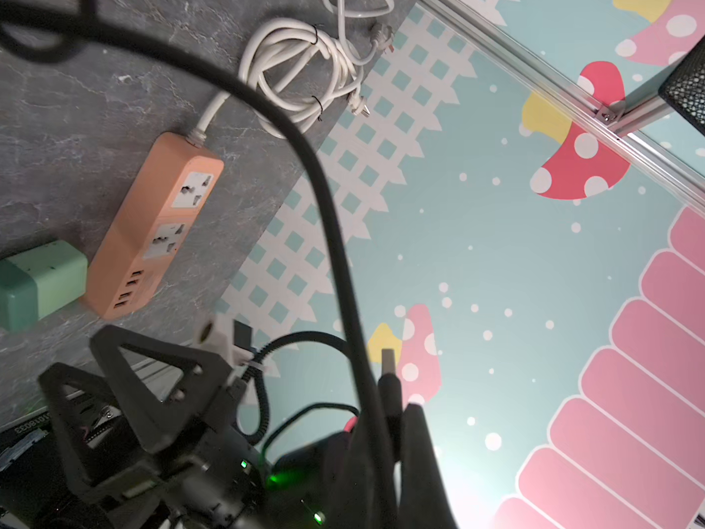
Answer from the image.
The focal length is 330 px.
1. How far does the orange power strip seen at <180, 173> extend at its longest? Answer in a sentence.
In the real world, the longest dimension of the orange power strip seen at <180, 173> is about 16 cm.
